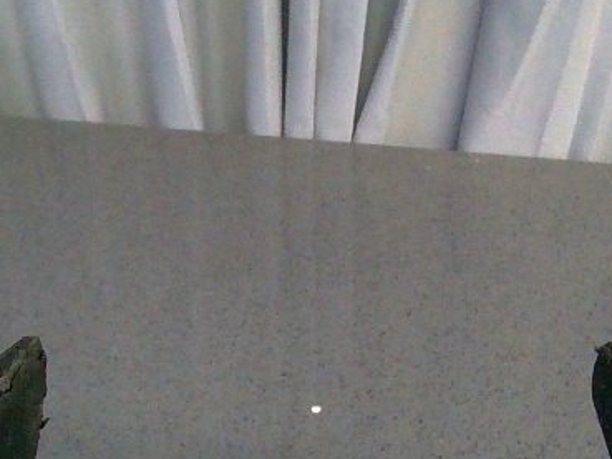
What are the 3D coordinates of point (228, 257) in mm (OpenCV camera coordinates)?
(-61, 22, 511)

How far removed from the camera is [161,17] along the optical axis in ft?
2.076

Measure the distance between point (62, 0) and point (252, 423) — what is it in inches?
19.11

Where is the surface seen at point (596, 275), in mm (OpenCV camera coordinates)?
(211, 34, 495)

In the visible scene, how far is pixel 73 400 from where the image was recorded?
1.276 feet

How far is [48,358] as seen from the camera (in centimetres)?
41.6

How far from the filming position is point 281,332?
442mm

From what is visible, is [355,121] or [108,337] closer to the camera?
[108,337]

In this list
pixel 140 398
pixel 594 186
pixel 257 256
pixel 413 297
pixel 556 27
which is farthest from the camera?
pixel 594 186

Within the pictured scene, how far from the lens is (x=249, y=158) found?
647 millimetres

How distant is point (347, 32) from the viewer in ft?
1.954

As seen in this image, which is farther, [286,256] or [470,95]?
[470,95]

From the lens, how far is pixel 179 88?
0.676 m

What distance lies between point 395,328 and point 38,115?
1.679 ft

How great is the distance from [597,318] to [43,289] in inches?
15.31

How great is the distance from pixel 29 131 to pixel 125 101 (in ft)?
0.356

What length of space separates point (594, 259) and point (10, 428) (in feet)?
1.631

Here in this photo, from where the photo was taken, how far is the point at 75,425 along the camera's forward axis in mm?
372

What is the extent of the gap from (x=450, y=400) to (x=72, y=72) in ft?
1.700

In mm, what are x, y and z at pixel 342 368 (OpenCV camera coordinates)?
(22, 86, 414)

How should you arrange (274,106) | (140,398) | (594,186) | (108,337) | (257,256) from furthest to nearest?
(274,106), (594,186), (257,256), (108,337), (140,398)

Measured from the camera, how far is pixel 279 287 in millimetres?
481
